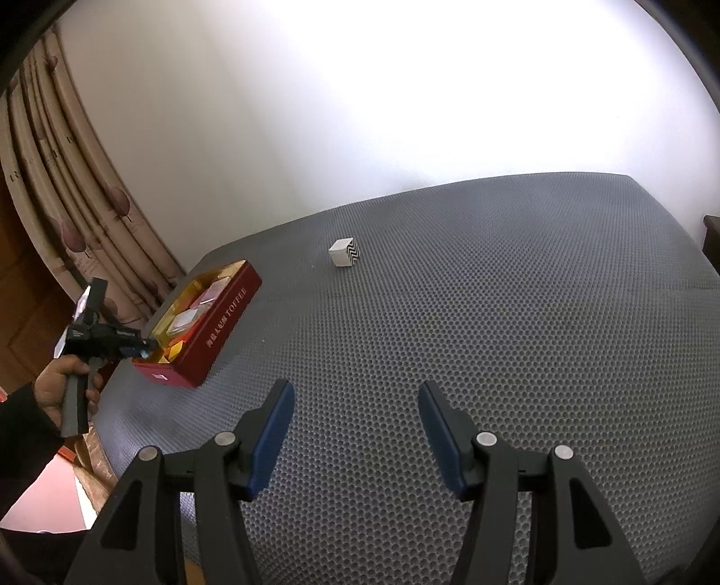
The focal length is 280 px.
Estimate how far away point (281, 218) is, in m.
0.72
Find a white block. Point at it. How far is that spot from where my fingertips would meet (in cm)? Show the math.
Where the fingertips would meet: at (359, 386), depth ≈ 12.9 cm
White block: at (343, 252), depth ≈ 39.9 cm
Forward = object depth − fingertip depth = 39.9 − 12.9 = 27.0 cm
Right of the fingertips ≈ -2.1 cm
Down from the fingertips ≈ -12.0 cm
Straight-line distance = √(forward² + right² + down²) = √(27.0² + (-2.1)² + (-12.0)²) = 29.6 cm
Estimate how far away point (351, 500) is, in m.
0.17
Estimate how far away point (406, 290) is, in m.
0.32
